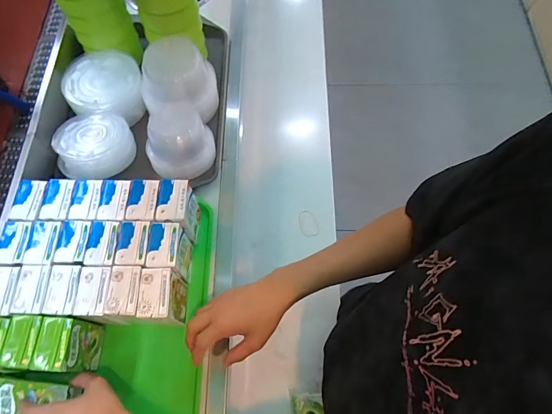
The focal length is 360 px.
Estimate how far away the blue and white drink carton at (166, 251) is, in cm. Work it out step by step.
Endpoints: (178, 223), (178, 273)
True span ≈ 7.6 cm
Apparent span = 273 − 223 = 50 px
Depth = focal length × true span ÷ apparent span = 360 × 7.6 ÷ 50 = 54.7 cm
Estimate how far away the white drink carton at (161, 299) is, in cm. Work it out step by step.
Endpoints: (161, 268), (161, 319)
True span ≈ 7.3 cm
Apparent span = 319 − 268 = 51 px
Depth = focal length × true span ÷ apparent span = 360 × 7.3 ÷ 51 = 51.5 cm
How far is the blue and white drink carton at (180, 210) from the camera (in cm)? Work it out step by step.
Endpoints: (187, 180), (187, 236)
True span ≈ 8.7 cm
Apparent span = 236 − 180 = 56 px
Depth = focal length × true span ÷ apparent span = 360 × 8.7 ÷ 56 = 55.9 cm
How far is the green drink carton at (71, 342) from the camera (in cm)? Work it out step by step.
Endpoints: (47, 361), (98, 361)
True span ≈ 7.3 cm
Apparent span = 98 − 47 = 51 px
Depth = focal length × true span ÷ apparent span = 360 × 7.3 ÷ 51 = 51.5 cm
